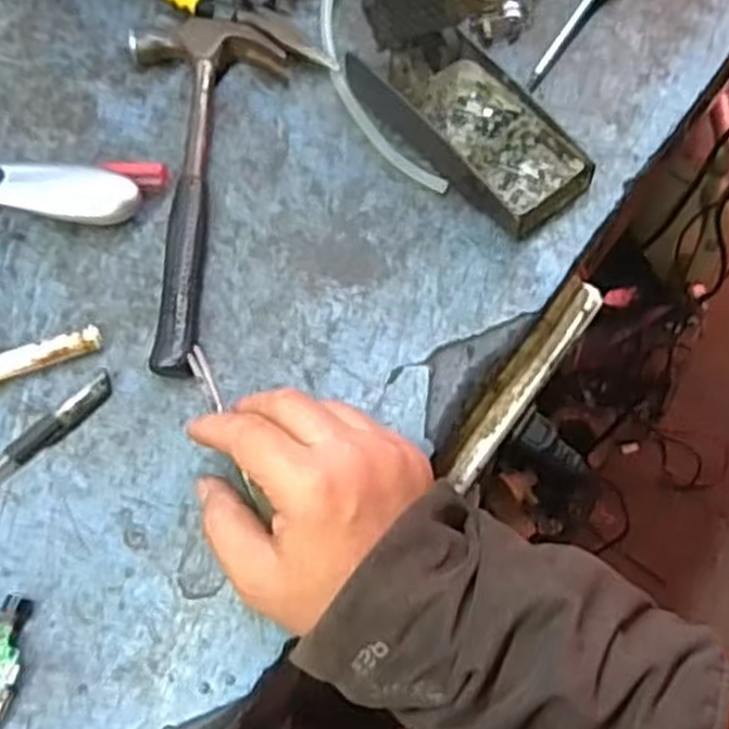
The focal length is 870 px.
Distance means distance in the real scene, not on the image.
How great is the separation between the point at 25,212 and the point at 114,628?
0.262m

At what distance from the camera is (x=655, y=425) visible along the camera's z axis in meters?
1.310

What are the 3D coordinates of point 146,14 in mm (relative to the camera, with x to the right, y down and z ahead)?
(-146, -241, 630)

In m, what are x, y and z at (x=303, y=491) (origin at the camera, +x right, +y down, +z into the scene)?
(-0.025, 0.058, 0.396)

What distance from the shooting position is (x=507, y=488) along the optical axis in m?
1.237

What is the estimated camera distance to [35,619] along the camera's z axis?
17.51 inches

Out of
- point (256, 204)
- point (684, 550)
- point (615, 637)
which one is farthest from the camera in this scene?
point (684, 550)

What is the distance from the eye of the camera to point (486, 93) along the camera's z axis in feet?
1.872

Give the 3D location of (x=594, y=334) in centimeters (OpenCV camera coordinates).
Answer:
(37.2, -4.6, 135.0)

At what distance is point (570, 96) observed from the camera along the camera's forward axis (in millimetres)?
577

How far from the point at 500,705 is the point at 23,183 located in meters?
0.391

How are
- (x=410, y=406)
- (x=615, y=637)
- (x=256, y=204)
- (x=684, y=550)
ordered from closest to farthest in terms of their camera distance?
(x=615, y=637)
(x=410, y=406)
(x=256, y=204)
(x=684, y=550)

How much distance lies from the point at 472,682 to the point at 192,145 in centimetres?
35.7

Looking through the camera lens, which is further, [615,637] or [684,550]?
[684,550]

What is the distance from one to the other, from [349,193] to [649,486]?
35.51 inches

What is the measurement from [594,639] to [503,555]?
58mm

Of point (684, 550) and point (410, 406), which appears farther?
point (684, 550)

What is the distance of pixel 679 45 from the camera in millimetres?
596

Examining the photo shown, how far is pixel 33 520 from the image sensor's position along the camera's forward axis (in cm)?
46.9

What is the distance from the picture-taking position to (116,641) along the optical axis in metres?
0.439

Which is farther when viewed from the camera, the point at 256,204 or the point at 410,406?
the point at 256,204

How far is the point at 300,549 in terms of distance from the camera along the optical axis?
0.398m

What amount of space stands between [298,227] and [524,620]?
0.274m
